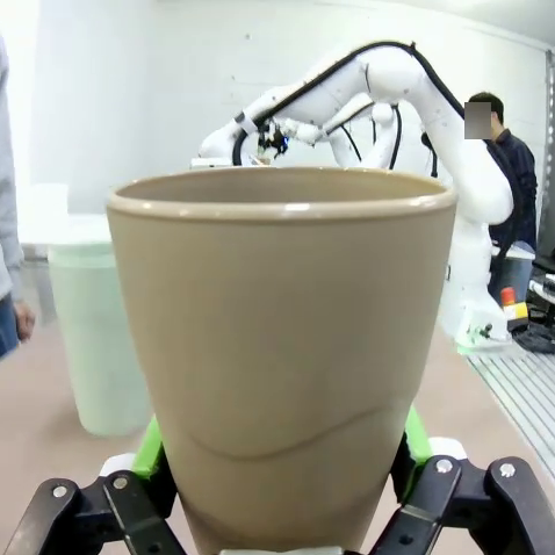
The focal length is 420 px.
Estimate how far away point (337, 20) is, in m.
3.053
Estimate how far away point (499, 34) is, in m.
2.904
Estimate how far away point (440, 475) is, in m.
0.084
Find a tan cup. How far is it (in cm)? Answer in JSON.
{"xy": [281, 287], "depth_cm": 6.0}
